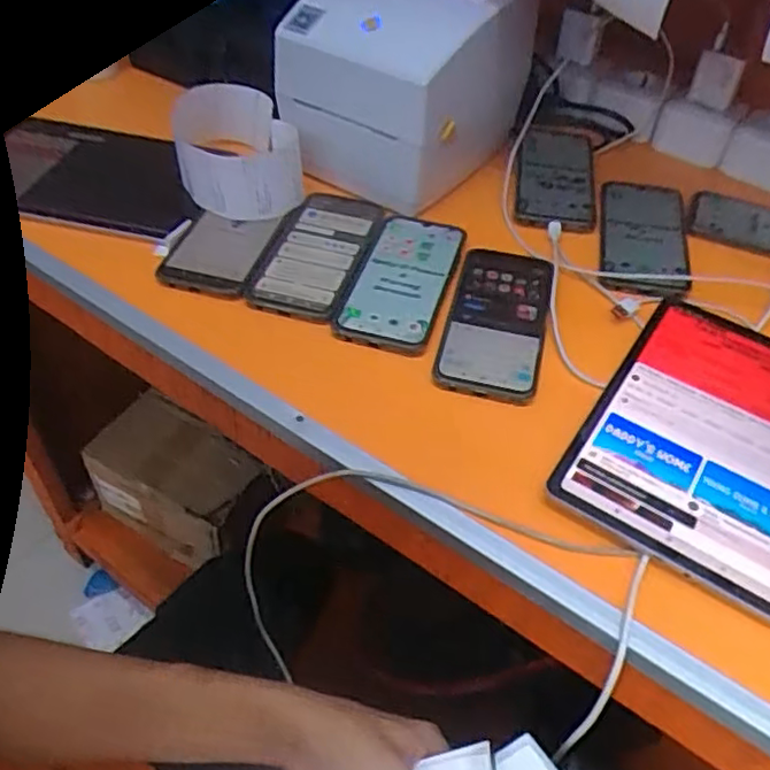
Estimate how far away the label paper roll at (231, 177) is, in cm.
70.5
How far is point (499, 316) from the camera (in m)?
0.589
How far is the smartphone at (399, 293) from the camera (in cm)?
62.4
